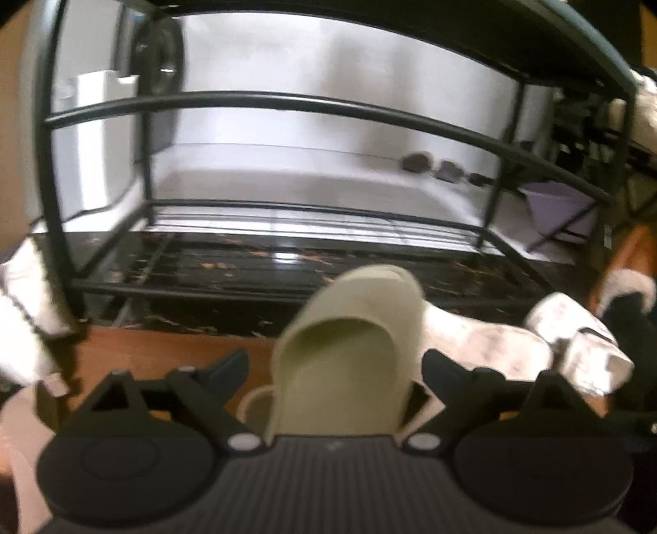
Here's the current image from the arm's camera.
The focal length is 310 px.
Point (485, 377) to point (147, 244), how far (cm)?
55.3 centimeters
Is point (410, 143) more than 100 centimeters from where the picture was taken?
yes
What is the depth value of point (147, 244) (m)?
0.475 meters
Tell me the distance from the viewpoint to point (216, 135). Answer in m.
1.393 meters
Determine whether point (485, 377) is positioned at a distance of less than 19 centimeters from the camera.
yes
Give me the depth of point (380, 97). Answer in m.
1.402 meters
